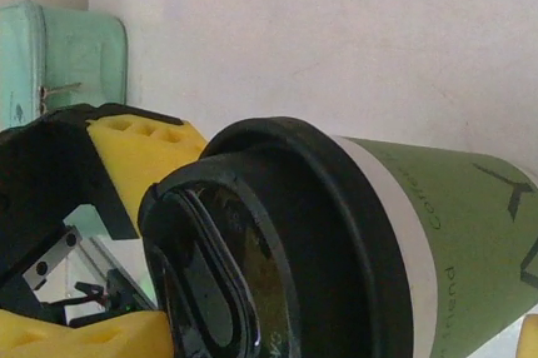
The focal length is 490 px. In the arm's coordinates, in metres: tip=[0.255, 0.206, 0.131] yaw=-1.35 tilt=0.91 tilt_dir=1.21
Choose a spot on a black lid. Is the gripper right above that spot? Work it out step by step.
Black lid: pixel (274, 258)
Where the gripper would land: (359, 332)
Gap right in the image ≈ -0.012 m
Gap up in the image ≈ 0.014 m
Image right, in the arm's axes = (cos(yaw), sin(yaw)) = (cos(-1.35), sin(-1.35)) = (0.219, -0.976)
Image up, in the arm's axes = (-sin(yaw), cos(yaw)) = (0.976, 0.219)
Move = gap right · image right + gap up · image up = -0.012 · (0.219, -0.976) + 0.014 · (0.976, 0.219) = (0.011, 0.015) m
Goal = tip + move = (0.255, 0.206) + (0.011, 0.015) = (0.266, 0.221) m
Distance to move = √(0.011² + 0.015²) = 0.019 m
Lined up (within 0.02 m)? 0.019 < 0.02, so yes
